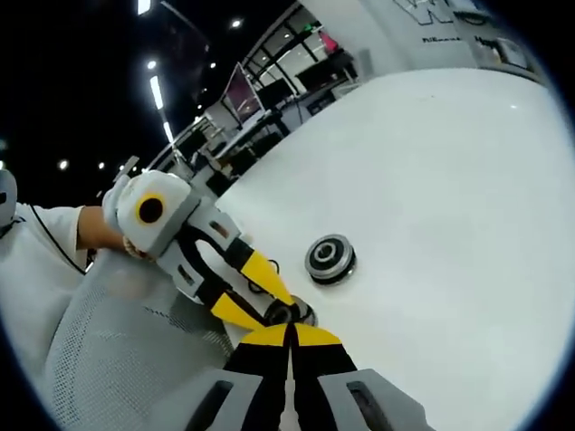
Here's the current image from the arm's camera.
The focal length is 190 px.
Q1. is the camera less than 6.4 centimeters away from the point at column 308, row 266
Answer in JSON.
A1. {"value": false}

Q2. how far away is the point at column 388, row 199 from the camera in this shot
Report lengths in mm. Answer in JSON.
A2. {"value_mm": 178}

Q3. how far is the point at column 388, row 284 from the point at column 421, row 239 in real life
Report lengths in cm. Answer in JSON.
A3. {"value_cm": 4.7}

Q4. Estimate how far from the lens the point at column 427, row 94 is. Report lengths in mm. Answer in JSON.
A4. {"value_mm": 311}

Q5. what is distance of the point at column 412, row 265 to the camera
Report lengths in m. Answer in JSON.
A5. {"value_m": 0.117}

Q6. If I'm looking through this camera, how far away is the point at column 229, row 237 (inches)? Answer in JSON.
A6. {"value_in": 6.0}

